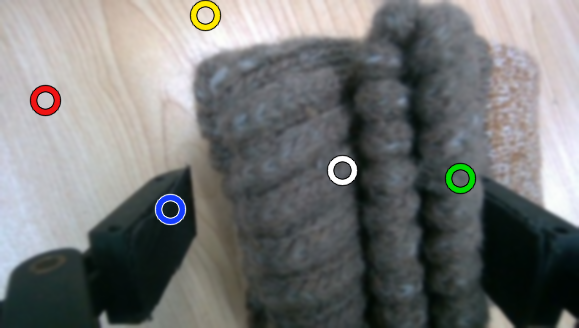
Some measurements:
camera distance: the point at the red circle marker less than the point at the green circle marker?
no
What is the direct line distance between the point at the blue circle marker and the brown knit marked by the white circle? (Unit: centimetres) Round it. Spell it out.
five centimetres
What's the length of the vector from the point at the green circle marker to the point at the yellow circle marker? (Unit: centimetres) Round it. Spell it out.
twelve centimetres
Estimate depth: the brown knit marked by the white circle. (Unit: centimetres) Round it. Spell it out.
six centimetres
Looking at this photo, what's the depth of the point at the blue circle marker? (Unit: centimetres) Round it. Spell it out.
eight centimetres
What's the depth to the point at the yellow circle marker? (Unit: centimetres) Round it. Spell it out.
thirteen centimetres
